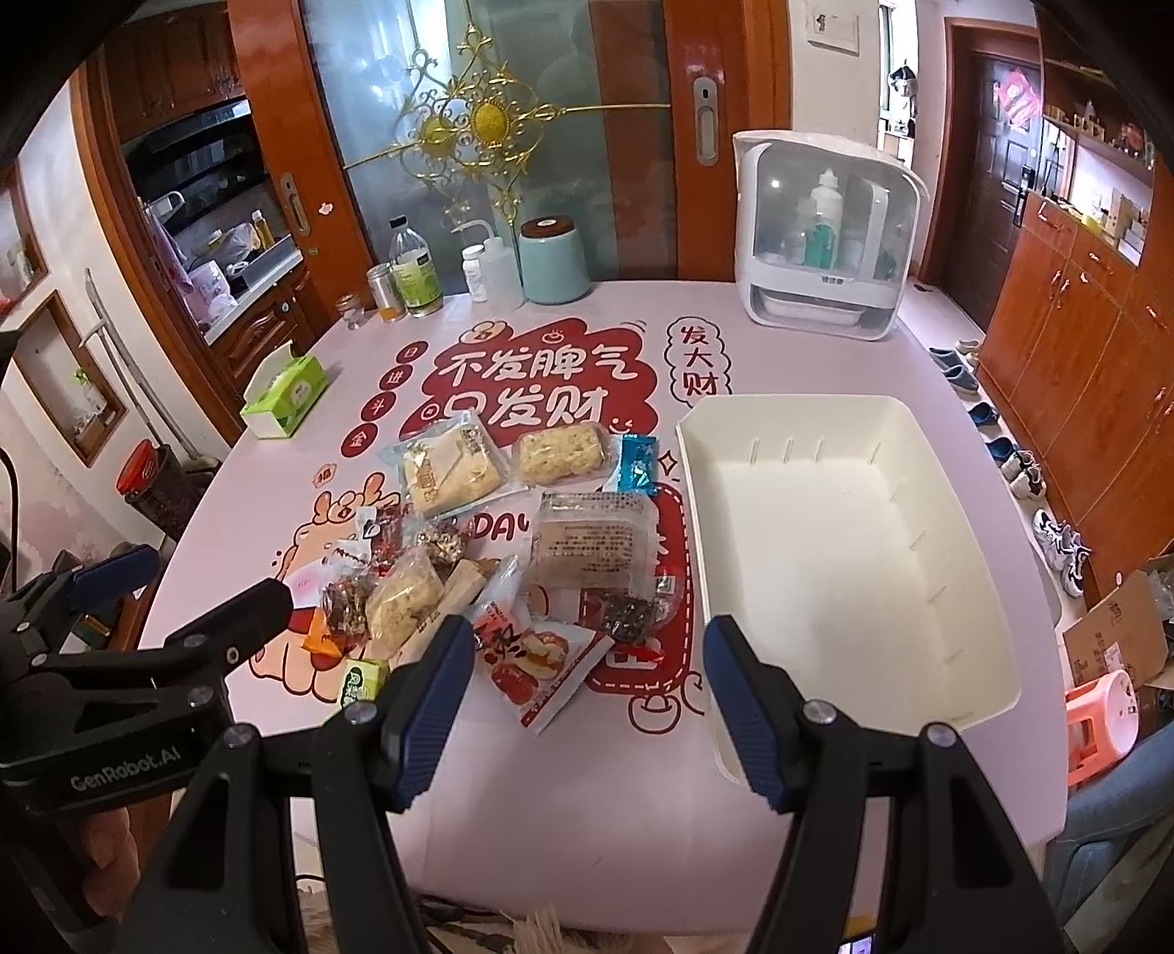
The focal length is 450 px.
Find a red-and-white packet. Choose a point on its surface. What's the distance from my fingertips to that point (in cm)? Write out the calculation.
Where the fingertips would meet: at (591, 628), depth ≈ 12.9 cm
Red-and-white packet: at (536, 664), depth ≈ 29.8 cm
Forward = object depth - fingertip depth = 29.8 - 12.9 = 16.9 cm
Right of the fingertips ≈ -3.8 cm
Down from the fingertips ≈ 7.4 cm
Straight-line distance = √(forward² + right² + down²) = √(16.9² + (-3.8)² + 7.4²) = 18.8 cm
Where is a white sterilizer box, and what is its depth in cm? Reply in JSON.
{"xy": [829, 210], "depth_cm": 44.1}
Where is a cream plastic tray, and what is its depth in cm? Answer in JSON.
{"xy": [837, 544], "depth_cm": 36.2}
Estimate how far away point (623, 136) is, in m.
0.537
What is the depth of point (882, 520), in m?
0.369
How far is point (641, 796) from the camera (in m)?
0.265
